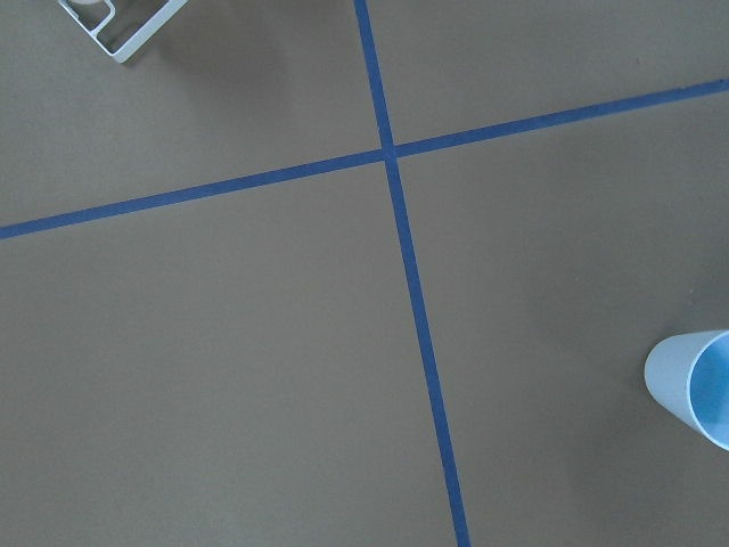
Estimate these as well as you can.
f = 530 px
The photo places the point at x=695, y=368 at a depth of 40.1 centimetres.
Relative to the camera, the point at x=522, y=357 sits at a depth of 41.3 centimetres.
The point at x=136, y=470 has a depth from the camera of 42.8 centimetres.
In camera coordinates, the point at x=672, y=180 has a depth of 41.0 centimetres.
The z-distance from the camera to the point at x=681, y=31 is 41.3 centimetres.
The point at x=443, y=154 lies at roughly 42.2 centimetres from the camera.
